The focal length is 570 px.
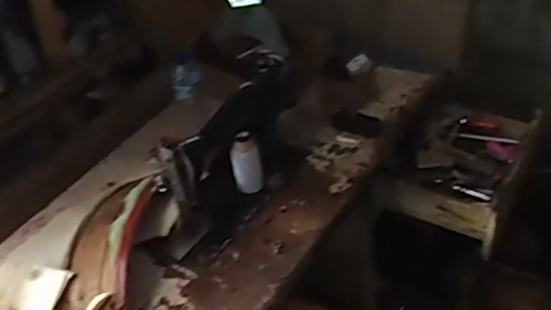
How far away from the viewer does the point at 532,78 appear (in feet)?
4.495

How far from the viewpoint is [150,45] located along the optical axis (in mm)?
1473

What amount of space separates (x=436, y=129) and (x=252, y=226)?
52.4cm

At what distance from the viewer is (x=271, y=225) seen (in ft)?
3.493

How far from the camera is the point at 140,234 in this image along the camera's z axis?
99.9cm

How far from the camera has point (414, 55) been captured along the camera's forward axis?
4.776ft

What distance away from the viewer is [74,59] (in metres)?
1.361

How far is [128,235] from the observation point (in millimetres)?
983

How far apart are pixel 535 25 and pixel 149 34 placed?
3.046 feet

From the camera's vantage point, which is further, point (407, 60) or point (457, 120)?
point (407, 60)

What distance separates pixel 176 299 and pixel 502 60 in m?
0.958

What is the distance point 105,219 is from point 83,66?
50.2 cm

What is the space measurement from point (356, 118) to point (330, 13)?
17.40 inches

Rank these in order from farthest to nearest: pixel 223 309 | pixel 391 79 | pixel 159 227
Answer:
1. pixel 391 79
2. pixel 159 227
3. pixel 223 309

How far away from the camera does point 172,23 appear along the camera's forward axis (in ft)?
4.910

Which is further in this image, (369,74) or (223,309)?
(369,74)

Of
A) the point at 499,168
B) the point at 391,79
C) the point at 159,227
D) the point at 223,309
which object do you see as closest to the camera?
the point at 223,309

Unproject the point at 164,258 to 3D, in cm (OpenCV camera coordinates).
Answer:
(-20.1, 18.9, 103.8)

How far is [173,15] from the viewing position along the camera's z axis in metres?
1.496

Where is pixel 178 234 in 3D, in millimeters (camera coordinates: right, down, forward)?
(-183, 150, 1077)

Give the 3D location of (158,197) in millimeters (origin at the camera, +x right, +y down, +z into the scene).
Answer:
(-214, 78, 1044)

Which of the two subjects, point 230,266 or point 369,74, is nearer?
point 230,266

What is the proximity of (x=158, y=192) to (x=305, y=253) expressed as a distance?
0.956ft
